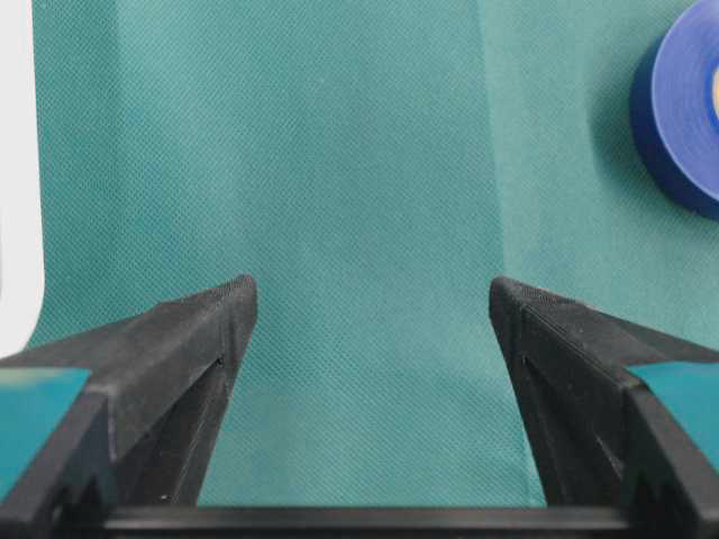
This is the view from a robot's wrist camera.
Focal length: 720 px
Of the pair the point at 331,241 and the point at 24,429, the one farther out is the point at 331,241.
